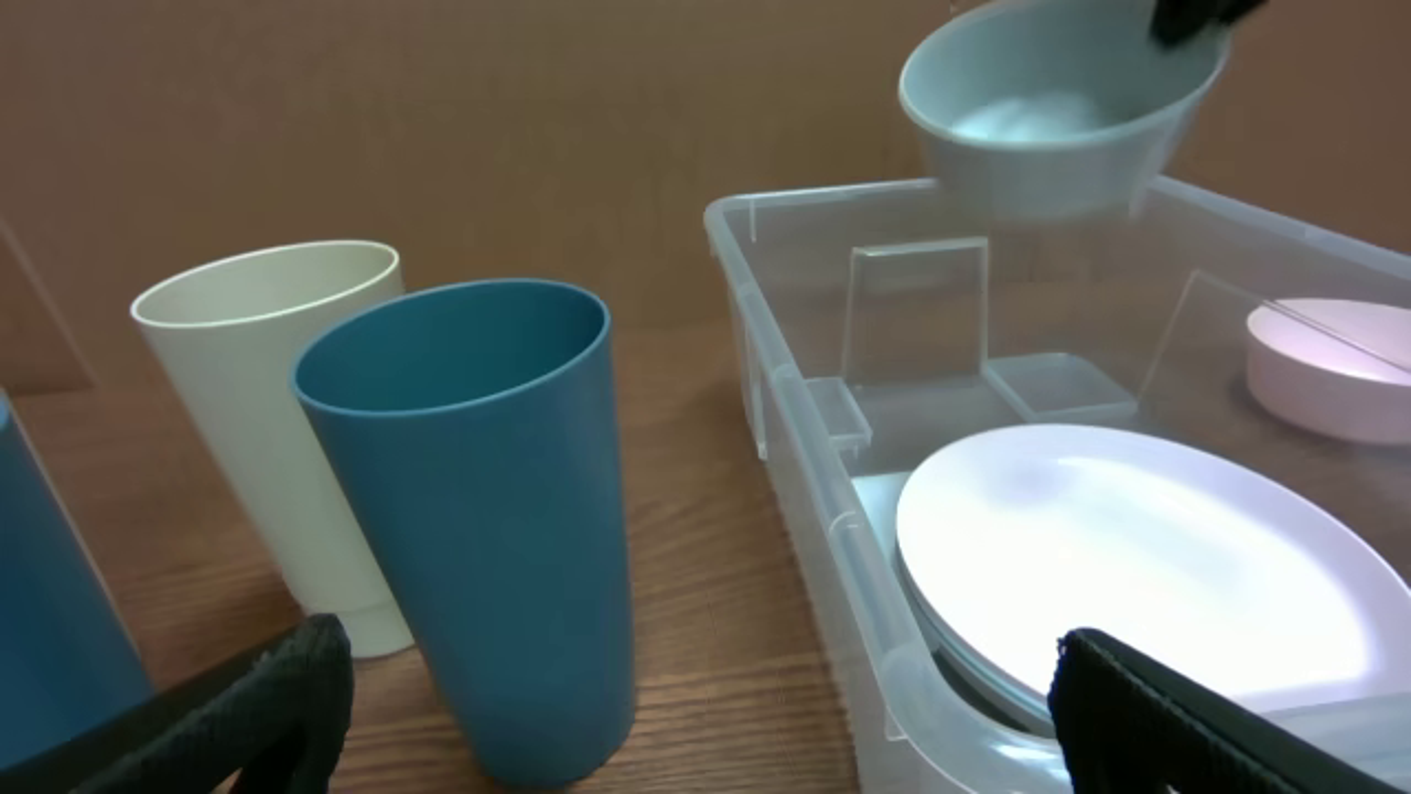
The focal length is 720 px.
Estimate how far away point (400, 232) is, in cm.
56.4
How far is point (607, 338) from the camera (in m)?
0.204
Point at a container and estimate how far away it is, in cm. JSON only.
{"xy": [929, 331], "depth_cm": 48.5}
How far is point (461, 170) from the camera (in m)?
0.548
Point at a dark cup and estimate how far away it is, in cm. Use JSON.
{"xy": [481, 526], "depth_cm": 19.0}
